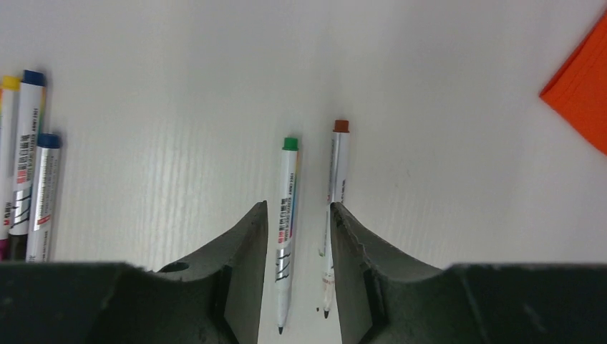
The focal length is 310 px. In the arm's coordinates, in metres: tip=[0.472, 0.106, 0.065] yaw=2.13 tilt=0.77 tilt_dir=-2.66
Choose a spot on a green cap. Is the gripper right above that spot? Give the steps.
Green cap: at (289, 146)
Going straight down, the gripper lands at: (294, 190)
Offset right in the picture ≈ -0.004 m
Offset up in the picture ≈ 0.028 m
Picture right, in the arm's axes = (cos(yaw), sin(yaw)) = (cos(2.13), sin(2.13)) = (-0.531, 0.848)
Picture up, in the arm's axes = (-sin(yaw), cos(yaw)) = (-0.848, -0.531)
Move = offset right × picture right + offset up × picture up = -0.004 × (-0.531, 0.848) + 0.028 × (-0.848, -0.531) = (-0.022, -0.018) m
Goal = tip + move = (0.472, 0.106) + (-0.022, -0.018) = (0.450, 0.088) m
Length of the move = √((-0.022)² + (-0.018)²) = 0.028 m
Lined up (within 0.02 m)? 0.028 ≥ 0.02, so no
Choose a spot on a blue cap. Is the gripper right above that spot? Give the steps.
Blue cap: at (49, 140)
Going straight down, the gripper lands at: (294, 190)
Offset right in the picture ≈ -0.150 m
Offset up in the picture ≈ 0.033 m
Picture right, in the arm's axes = (cos(yaw), sin(yaw)) = (cos(2.13), sin(2.13)) = (-0.531, 0.848)
Picture up, in the arm's axes = (-sin(yaw), cos(yaw)) = (-0.848, -0.531)
Move = offset right × picture right + offset up × picture up = -0.150 × (-0.531, 0.848) + 0.033 × (-0.848, -0.531) = (0.052, -0.145) m
Goal = tip + move = (0.472, 0.106) + (0.052, -0.145) = (0.524, -0.039) m
Length of the move = √(0.052² + (-0.145)²) = 0.154 m
Lined up (within 0.02 m)? 0.154 ≥ 0.02, so no
